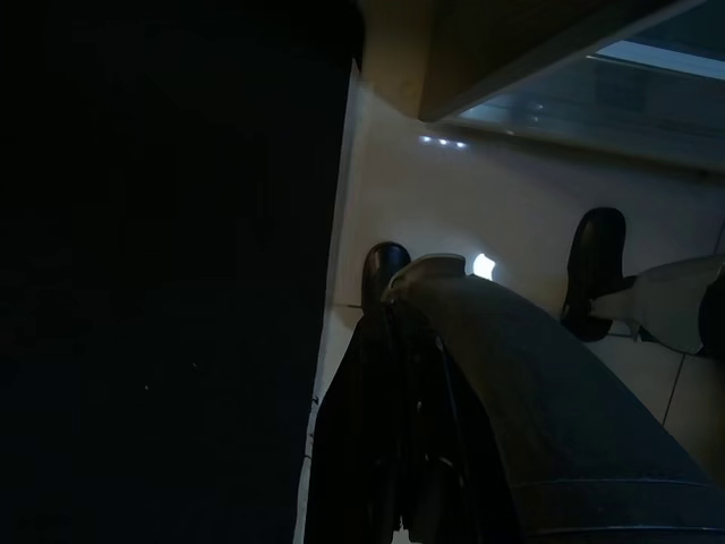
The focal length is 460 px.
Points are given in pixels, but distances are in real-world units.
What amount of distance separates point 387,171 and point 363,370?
1.739 feet

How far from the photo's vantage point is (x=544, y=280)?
64.8cm

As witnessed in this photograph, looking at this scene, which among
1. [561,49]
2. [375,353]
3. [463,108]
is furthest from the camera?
[463,108]

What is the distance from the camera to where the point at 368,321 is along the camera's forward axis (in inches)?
3.83

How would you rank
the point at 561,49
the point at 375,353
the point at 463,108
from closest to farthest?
1. the point at 375,353
2. the point at 561,49
3. the point at 463,108

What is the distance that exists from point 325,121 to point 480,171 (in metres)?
0.213

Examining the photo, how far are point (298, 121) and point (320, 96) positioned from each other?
3.8cm

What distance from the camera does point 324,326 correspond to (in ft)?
1.989

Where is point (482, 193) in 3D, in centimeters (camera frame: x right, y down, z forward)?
(15.5, -10.3, 61.1)

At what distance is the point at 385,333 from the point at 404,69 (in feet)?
1.789

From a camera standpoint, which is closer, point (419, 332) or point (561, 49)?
point (419, 332)

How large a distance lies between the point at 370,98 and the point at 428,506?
56.3 cm

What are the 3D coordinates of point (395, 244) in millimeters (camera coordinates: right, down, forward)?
(40, -35, 600)

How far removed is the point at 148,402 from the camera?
572 millimetres

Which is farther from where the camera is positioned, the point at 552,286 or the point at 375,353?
the point at 552,286

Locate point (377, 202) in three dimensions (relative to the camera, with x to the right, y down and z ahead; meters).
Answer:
(0.016, -0.088, 0.594)

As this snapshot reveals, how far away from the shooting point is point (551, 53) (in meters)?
0.274

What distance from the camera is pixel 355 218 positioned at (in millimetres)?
589

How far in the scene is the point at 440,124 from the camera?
581 millimetres

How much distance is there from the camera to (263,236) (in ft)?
1.875

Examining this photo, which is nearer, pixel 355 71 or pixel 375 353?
pixel 375 353

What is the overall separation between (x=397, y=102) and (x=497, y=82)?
24.5cm

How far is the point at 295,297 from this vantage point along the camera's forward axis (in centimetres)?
59.6
